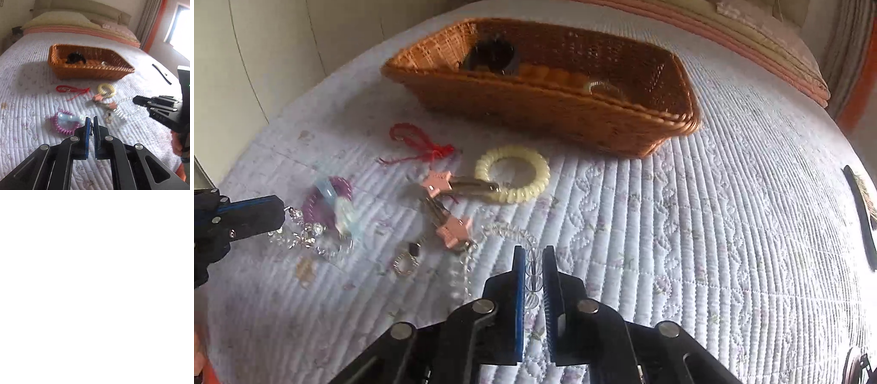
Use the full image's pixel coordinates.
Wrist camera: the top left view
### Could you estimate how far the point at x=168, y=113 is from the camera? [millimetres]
Roughly 136 millimetres from the viewpoint.

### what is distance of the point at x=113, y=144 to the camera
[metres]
About 0.066 metres from the camera.

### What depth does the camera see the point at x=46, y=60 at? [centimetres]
Around 33.1 centimetres.

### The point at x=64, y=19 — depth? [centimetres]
Roughly 80.6 centimetres from the viewpoint.

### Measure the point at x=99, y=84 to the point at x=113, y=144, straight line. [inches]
That's roughly 9.3 inches.

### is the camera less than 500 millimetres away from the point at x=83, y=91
yep

